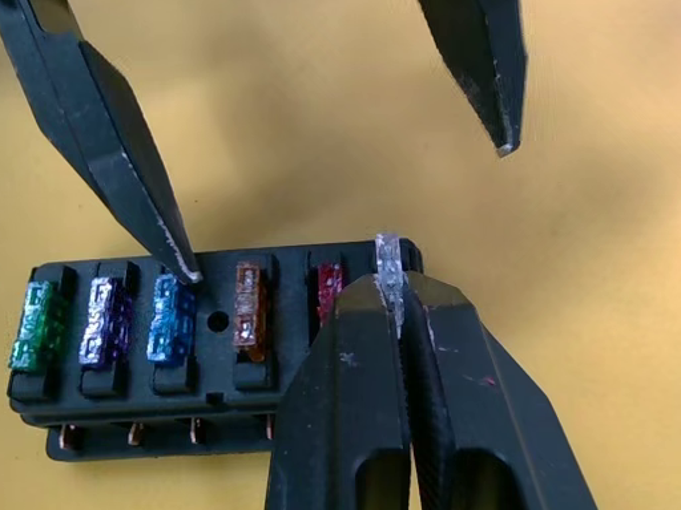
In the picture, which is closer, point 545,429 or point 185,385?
point 545,429

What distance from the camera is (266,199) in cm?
15.5

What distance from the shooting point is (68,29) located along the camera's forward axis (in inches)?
4.13

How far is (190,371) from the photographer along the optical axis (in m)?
0.113

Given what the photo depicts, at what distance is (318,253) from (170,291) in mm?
35

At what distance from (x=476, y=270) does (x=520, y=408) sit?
0.269 ft

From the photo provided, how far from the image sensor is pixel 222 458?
0.426ft

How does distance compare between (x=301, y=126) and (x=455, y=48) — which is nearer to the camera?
(x=455, y=48)

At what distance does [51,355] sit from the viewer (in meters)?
0.115

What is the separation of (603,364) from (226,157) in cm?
12.1

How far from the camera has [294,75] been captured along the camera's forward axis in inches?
6.70

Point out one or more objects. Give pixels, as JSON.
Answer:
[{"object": "clear-grey fuse", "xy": [387, 267]}]

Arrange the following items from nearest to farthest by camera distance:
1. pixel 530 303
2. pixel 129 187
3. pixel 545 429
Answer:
pixel 545 429, pixel 129 187, pixel 530 303

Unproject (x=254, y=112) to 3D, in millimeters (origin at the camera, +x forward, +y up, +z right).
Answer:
(166, 46, -28)

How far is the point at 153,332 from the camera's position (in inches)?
4.44

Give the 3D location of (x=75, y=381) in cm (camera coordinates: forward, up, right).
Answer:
(11.5, -2.8, -5.9)

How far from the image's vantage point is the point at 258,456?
0.129 meters

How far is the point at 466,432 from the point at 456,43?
0.091m
